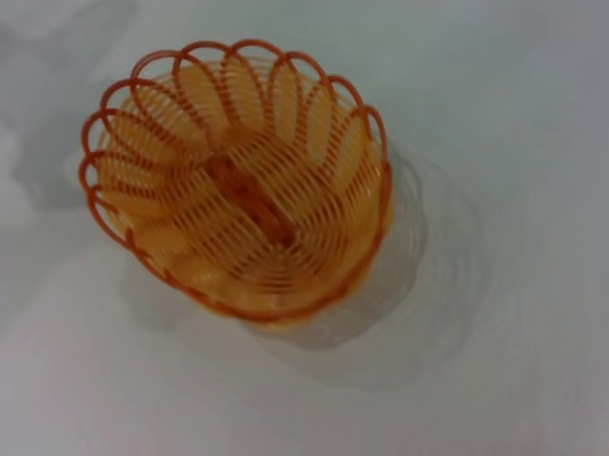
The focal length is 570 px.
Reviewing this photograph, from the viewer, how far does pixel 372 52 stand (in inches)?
15.22

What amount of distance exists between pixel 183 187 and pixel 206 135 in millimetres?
37

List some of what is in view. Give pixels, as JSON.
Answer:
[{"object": "basket", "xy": [239, 238]}]

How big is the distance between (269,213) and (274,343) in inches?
2.66

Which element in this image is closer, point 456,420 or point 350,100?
point 456,420

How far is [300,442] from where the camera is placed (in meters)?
0.255

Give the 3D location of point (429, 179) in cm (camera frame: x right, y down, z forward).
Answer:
(6.6, -2.8, 32.2)

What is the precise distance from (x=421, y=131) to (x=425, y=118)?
0.43 inches

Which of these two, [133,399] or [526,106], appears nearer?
[133,399]

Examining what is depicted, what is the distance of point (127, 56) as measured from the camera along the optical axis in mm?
430

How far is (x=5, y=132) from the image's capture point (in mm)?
408

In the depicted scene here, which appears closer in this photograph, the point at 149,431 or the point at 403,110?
the point at 149,431

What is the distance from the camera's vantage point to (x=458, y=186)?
31.6 centimetres

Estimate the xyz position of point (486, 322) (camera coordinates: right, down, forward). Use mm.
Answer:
(82, 43, 270)

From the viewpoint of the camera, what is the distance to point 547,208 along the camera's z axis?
0.977 feet

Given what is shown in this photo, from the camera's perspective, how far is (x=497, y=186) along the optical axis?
1.020 feet

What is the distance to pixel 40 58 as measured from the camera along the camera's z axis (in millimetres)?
448

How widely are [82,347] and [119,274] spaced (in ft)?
0.144
